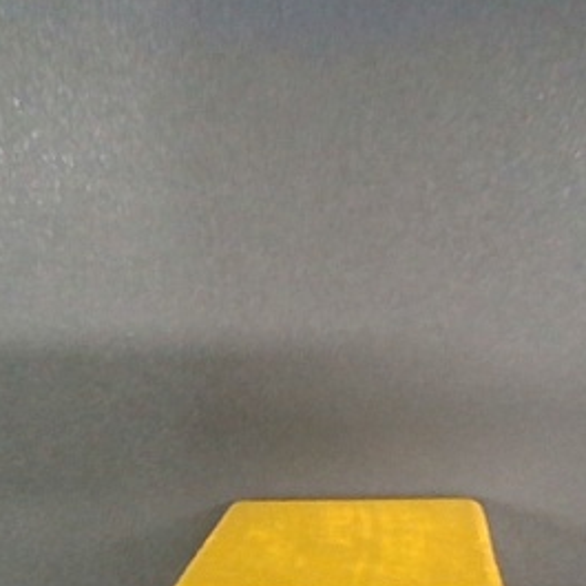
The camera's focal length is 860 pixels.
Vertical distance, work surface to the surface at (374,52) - 0.0 in.
